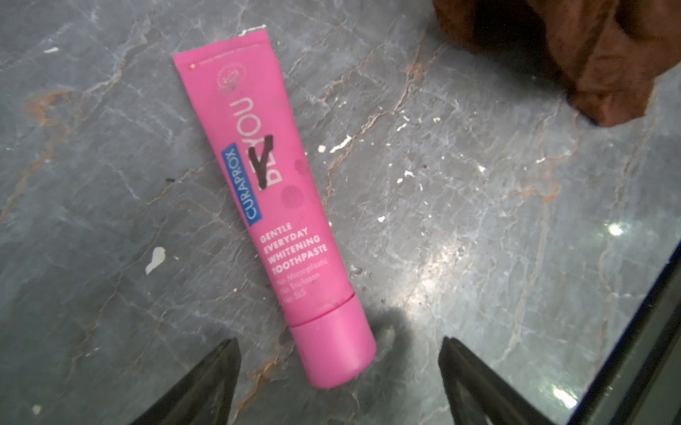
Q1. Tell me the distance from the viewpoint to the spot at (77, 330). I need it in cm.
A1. 9.7 centimeters

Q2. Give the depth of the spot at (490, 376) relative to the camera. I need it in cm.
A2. 7.1 centimeters

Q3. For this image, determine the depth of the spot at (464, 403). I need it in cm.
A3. 8.1 centimeters

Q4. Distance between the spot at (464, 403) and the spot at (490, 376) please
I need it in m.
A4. 0.018 meters

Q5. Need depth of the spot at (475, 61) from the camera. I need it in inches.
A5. 5.6 inches

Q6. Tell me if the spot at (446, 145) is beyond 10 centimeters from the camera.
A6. yep

